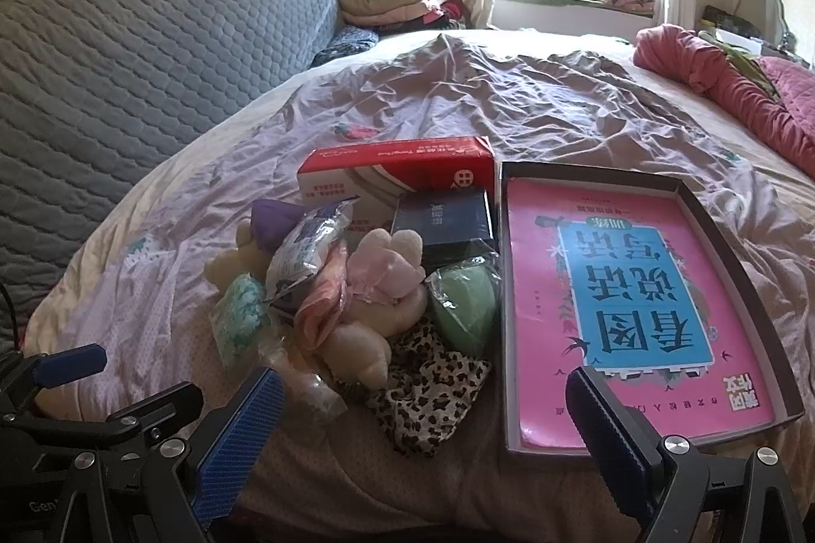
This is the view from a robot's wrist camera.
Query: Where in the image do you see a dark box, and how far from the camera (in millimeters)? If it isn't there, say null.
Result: [441, 219], 266 mm
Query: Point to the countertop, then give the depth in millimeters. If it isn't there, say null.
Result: null
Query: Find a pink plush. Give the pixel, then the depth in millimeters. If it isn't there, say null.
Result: [385, 269], 222 mm
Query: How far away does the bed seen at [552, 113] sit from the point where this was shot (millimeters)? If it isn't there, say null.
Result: 567
